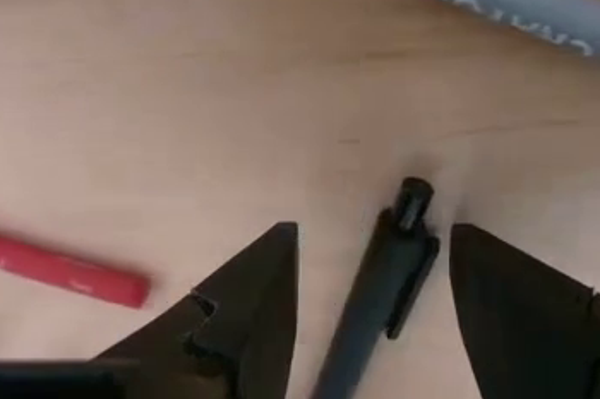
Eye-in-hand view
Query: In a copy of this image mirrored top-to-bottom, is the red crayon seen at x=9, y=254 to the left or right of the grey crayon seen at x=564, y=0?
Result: left
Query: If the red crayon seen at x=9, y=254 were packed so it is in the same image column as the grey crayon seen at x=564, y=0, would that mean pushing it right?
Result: yes
